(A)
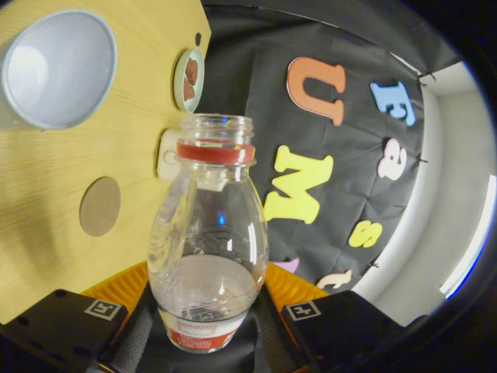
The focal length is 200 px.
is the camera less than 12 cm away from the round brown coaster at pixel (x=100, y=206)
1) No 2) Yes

1)

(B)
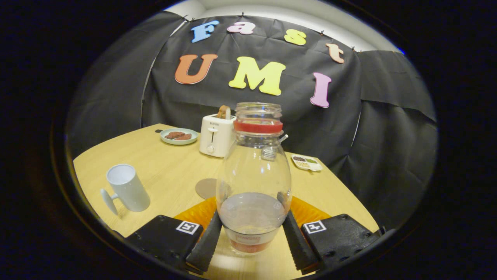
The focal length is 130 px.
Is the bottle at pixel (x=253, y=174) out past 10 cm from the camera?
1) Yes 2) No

2)

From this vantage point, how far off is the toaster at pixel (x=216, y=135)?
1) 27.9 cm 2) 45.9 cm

2)

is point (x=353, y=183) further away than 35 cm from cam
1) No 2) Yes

2)

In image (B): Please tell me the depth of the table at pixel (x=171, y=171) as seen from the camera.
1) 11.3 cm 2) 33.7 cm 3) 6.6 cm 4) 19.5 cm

2)

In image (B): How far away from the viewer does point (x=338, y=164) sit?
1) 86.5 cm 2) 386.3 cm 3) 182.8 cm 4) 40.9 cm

1)

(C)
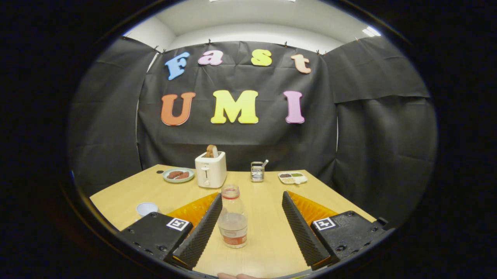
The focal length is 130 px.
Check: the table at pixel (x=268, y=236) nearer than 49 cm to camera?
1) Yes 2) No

1)

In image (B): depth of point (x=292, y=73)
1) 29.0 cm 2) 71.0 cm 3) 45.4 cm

2)

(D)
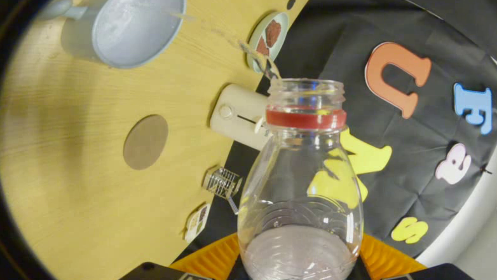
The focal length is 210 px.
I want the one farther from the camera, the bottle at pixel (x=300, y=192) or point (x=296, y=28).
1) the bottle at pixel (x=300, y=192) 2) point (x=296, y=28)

2)

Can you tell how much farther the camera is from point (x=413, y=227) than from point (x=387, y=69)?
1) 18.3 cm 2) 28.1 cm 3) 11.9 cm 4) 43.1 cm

3)

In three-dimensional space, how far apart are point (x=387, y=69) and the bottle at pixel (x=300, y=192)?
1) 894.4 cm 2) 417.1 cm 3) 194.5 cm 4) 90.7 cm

4)

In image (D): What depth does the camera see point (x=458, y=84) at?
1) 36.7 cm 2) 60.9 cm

2)

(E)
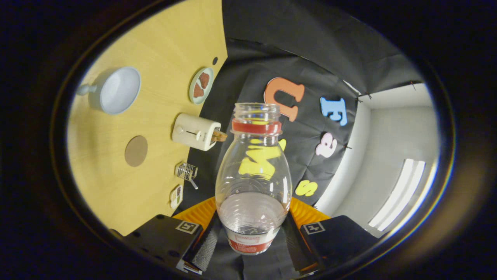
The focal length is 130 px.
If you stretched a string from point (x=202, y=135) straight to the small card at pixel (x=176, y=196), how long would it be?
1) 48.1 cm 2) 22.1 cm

1)

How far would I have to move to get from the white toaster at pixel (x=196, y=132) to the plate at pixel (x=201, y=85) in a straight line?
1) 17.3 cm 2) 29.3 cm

2)

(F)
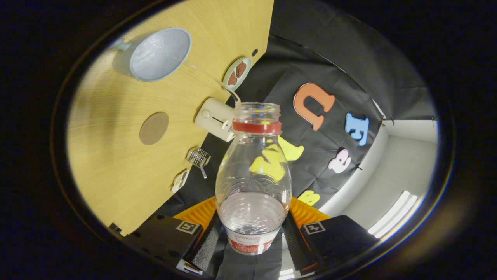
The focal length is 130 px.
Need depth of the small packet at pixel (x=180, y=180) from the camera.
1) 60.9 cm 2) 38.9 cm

1)

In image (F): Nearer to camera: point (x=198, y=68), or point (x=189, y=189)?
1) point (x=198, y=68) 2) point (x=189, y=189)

1)

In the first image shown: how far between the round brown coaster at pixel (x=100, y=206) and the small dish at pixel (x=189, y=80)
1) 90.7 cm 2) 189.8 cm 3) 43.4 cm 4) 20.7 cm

3)

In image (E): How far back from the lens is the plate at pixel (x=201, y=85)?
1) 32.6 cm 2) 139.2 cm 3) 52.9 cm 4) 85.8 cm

3)

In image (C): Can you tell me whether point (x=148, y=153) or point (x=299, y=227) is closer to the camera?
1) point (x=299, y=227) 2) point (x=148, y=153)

1)

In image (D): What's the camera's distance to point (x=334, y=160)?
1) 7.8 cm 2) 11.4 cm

1)

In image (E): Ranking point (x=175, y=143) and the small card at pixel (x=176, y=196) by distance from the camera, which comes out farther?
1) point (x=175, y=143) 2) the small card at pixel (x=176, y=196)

2)

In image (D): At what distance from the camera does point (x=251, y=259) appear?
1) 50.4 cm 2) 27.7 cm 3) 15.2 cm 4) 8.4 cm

4)

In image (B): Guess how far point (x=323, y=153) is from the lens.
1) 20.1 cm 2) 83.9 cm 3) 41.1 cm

2)

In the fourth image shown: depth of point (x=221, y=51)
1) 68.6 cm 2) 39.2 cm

2)

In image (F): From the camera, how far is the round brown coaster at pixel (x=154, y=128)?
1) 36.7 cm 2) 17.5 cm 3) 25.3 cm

3)

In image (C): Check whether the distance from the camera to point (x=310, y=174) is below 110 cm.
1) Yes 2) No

1)

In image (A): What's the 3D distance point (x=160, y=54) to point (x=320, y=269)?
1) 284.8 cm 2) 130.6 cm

2)

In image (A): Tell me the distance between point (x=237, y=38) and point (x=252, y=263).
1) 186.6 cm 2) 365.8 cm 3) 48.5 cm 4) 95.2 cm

4)

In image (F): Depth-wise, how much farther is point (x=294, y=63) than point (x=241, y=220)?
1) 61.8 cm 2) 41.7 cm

1)

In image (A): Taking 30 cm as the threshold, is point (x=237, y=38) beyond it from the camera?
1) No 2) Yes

2)

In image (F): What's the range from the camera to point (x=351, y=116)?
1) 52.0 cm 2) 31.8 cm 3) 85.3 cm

3)

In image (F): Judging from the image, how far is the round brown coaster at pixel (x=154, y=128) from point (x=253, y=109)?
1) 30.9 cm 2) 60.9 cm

1)

